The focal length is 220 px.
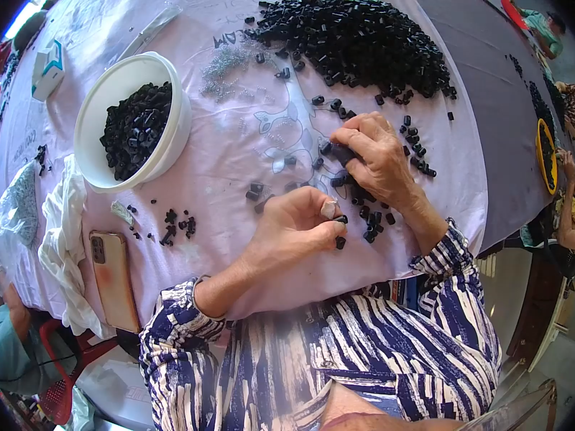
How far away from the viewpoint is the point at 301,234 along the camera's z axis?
21.1 cm

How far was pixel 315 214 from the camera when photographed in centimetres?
24.4

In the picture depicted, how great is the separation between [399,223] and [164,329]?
344mm

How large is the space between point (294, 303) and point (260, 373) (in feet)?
0.352

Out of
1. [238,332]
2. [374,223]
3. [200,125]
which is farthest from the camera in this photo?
[238,332]

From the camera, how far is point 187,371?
0.192 m

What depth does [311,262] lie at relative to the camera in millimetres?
284

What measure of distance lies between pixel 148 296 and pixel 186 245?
10.8 cm

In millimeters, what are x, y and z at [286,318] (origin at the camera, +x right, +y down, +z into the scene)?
(-2, 149, 294)

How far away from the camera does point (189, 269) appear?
26.5 centimetres

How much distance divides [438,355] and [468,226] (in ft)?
0.804

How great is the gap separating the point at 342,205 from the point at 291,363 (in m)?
0.201

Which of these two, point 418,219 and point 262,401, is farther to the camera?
point 418,219

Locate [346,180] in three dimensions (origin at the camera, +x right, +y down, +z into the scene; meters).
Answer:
(0.074, -0.044, 0.269)

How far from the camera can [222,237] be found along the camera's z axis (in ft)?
0.870

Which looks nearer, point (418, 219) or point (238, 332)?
point (418, 219)

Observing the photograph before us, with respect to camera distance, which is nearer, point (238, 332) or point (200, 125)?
point (200, 125)

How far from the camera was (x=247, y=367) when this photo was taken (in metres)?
0.224

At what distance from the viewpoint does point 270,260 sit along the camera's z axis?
8.23 inches

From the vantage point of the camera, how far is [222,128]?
250mm

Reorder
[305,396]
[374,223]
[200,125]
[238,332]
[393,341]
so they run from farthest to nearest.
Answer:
[238,332] > [374,223] > [200,125] > [393,341] > [305,396]

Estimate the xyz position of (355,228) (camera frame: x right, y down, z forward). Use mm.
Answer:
(88, 17, 277)

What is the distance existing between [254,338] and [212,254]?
13.2 cm
